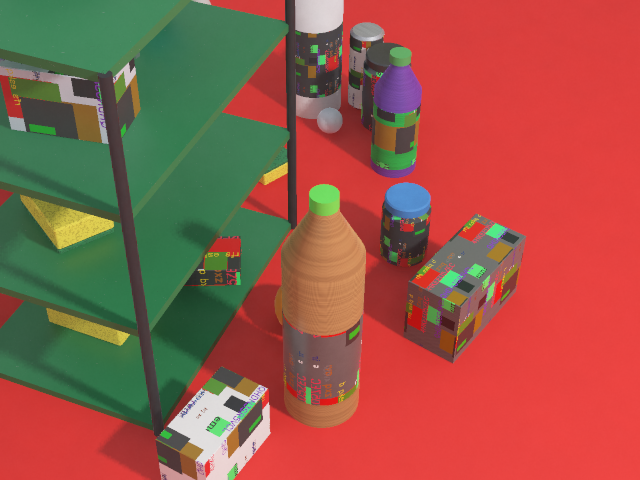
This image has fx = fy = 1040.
Prompt: Which one is deeper in the image, the spot at column 279, row 299 or the bottle at column 396, row 117?
Response: The bottle at column 396, row 117

Prompt: Calculate the distance from the spot at column 35, row 239 to the spot at column 377, row 117. Use feet. A rough figure will do.
Response: 2 feet

Prompt: How far is the box at column 463, row 287 from where the picture was taken in feet? A rough figure will do.
Response: 4 feet

